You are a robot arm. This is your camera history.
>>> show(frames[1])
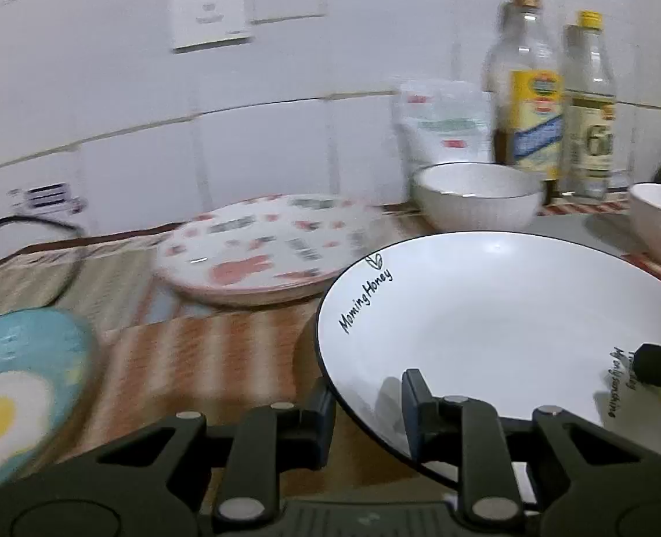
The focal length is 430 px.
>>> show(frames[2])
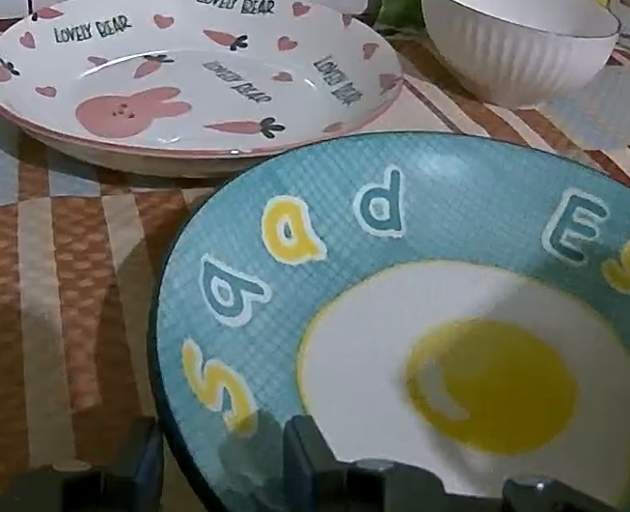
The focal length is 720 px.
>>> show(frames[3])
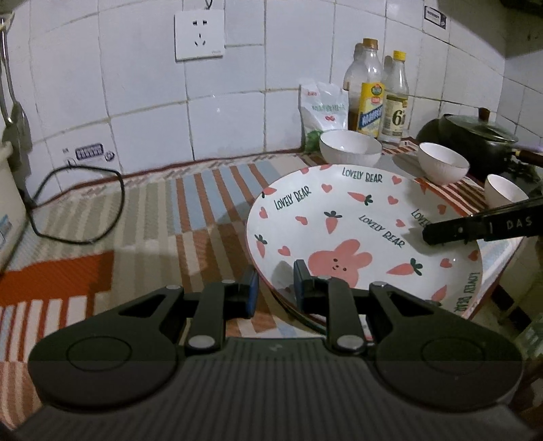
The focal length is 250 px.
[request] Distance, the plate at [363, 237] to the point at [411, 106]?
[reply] Looks like 611 millimetres.
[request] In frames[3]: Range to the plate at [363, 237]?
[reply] 219 millimetres.
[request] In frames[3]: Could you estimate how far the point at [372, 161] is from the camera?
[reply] I'd say 414 millimetres.
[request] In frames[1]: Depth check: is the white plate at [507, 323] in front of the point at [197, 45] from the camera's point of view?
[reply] yes
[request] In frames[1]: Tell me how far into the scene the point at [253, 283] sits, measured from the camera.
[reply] About 344 millimetres from the camera.
